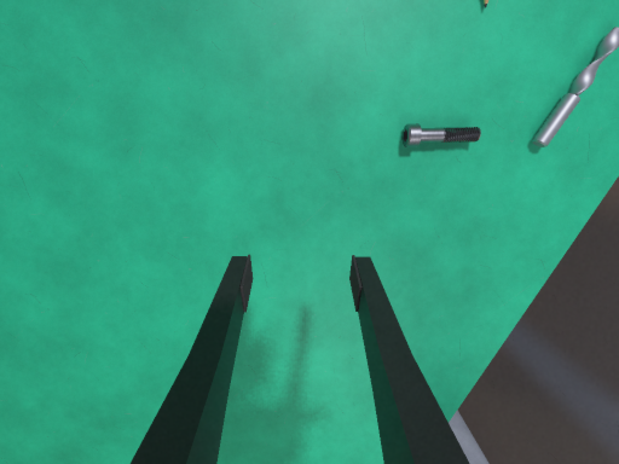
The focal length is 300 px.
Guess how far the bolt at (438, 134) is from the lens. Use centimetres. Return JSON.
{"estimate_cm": 24.3}
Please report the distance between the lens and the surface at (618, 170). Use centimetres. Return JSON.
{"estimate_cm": 27.1}
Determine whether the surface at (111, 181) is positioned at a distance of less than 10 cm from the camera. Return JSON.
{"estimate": false}
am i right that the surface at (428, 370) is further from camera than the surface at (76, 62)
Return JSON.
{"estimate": true}
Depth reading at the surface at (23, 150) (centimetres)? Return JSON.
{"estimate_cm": 25.2}
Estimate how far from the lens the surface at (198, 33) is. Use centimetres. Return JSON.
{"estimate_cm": 23.2}
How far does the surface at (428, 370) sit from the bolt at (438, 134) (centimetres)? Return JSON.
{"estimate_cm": 24.2}
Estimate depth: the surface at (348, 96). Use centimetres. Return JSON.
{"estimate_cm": 24.7}
